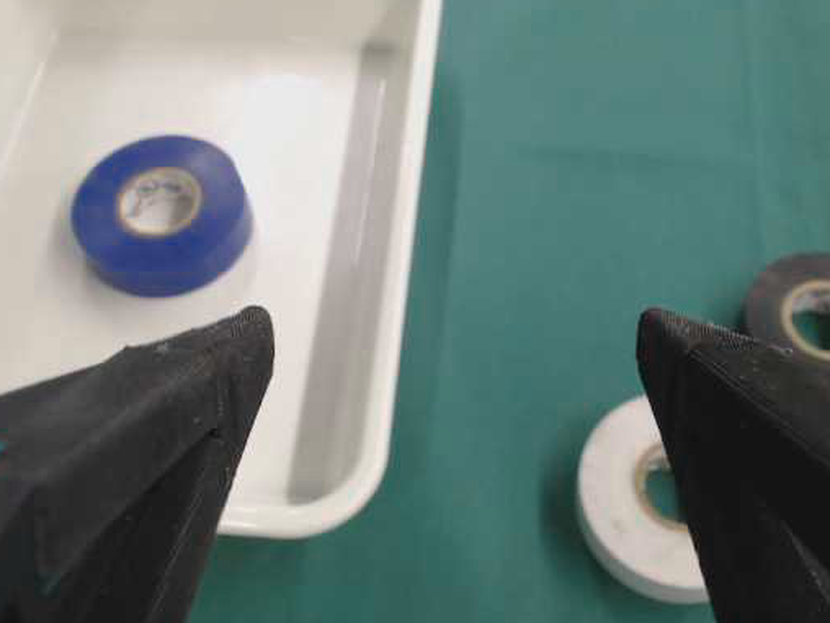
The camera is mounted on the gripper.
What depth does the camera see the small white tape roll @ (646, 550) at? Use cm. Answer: 37.3 cm
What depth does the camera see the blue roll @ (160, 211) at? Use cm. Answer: 46.8 cm
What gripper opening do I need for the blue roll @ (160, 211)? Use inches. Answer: 2.9 in
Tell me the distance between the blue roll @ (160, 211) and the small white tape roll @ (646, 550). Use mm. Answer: 256 mm
